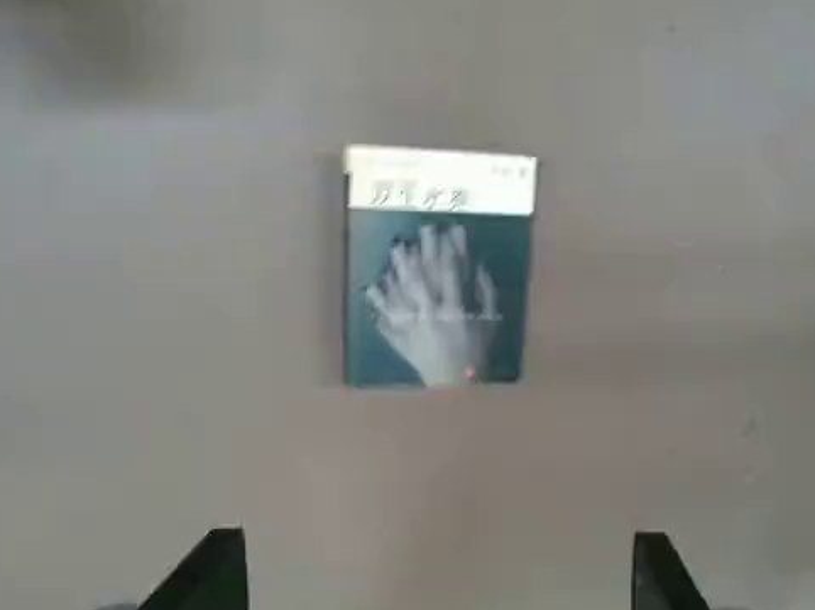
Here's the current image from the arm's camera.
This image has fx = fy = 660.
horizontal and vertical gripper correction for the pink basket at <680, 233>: Not found.
